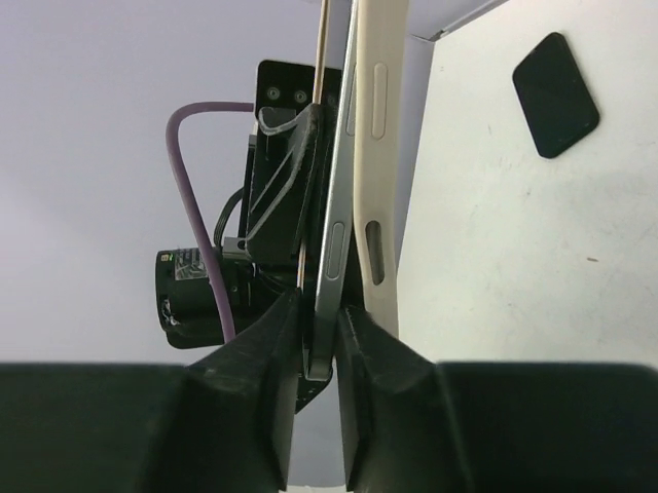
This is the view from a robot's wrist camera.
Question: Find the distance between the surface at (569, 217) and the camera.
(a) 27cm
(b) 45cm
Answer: b

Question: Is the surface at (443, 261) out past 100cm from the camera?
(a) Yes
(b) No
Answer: b

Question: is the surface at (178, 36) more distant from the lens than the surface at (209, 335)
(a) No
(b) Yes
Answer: b

